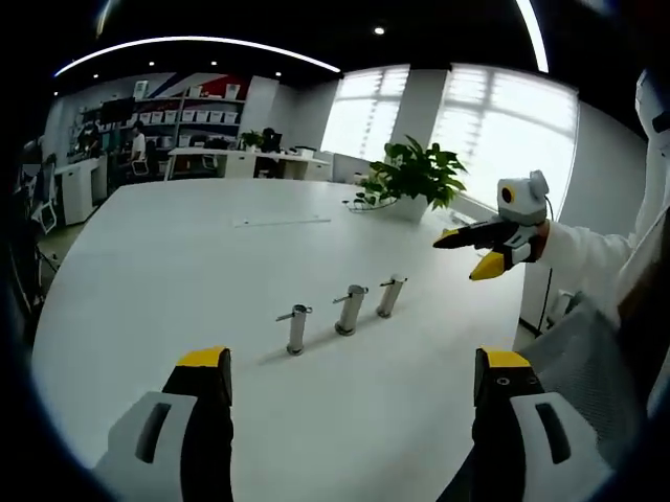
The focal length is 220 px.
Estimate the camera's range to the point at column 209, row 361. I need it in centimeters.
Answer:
I'd estimate 7.7 cm.
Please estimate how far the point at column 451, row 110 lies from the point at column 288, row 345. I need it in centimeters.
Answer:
I'd say 297.5 cm.
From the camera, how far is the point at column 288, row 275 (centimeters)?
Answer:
About 35.0 cm.
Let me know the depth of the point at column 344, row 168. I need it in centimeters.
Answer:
Its depth is about 170.8 cm.
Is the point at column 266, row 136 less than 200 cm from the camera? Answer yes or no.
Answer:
no
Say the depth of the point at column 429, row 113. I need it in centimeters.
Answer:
Maybe 227.9 cm.
